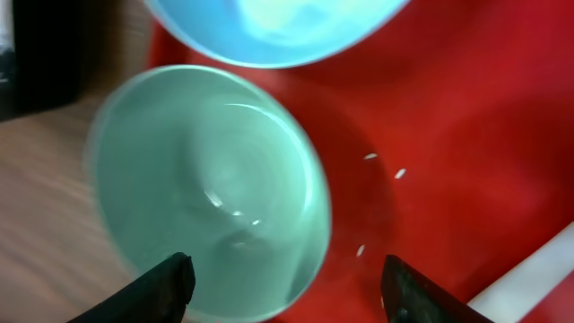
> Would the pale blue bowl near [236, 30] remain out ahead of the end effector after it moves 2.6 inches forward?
yes
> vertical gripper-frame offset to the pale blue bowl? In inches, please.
up 2.8 inches
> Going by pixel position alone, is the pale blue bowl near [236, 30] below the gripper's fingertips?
no
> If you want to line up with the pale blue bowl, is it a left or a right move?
left
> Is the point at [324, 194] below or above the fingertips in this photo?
above
